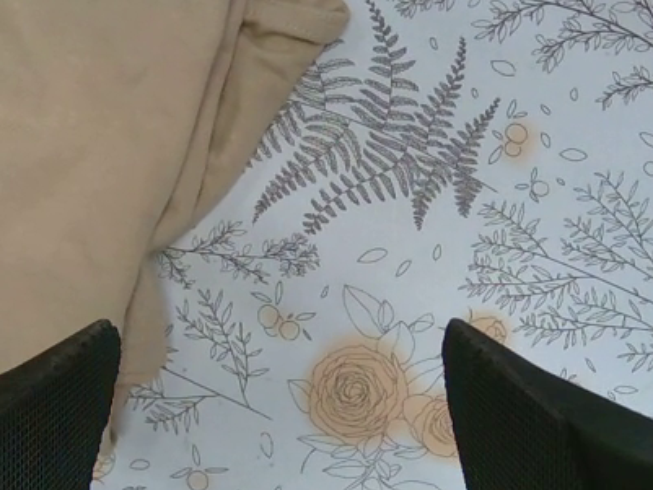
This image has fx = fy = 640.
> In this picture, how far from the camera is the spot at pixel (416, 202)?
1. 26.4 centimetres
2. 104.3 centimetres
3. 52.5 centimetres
1
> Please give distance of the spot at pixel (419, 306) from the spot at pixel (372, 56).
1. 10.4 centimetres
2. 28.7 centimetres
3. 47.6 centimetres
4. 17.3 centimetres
1
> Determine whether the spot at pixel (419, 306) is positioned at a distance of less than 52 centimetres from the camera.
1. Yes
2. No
1
